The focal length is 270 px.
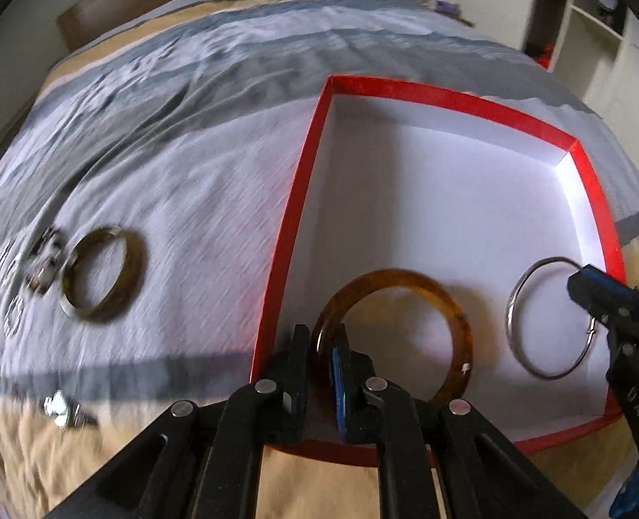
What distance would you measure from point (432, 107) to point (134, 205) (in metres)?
0.227

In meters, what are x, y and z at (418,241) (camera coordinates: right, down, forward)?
(0.053, -0.010, 0.138)

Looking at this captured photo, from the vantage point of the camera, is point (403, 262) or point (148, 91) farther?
point (148, 91)

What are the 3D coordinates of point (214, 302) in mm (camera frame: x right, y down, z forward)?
(-53, 22, 128)

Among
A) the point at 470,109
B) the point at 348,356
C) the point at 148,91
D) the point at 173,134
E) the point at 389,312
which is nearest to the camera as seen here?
the point at 348,356

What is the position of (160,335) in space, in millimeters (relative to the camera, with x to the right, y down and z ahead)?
(-83, 39, 119)

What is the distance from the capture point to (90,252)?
0.147 m

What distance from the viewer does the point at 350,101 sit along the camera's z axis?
0.546 feet

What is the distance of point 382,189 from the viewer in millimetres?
153

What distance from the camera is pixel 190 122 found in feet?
0.674

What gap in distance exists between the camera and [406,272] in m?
0.116

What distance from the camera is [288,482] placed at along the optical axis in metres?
0.088

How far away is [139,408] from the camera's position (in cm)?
9.9

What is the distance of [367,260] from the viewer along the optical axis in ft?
0.441

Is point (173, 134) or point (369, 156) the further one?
point (173, 134)

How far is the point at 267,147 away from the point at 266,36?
0.338 metres

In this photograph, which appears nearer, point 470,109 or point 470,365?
point 470,365

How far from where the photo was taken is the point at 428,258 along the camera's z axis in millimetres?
133

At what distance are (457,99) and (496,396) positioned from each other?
0.183m

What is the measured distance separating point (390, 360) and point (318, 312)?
1.57 inches

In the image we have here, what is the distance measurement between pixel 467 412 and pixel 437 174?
0.141 metres

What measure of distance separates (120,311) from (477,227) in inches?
8.57

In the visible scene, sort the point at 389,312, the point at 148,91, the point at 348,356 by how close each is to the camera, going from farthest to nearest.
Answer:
the point at 148,91 > the point at 389,312 > the point at 348,356
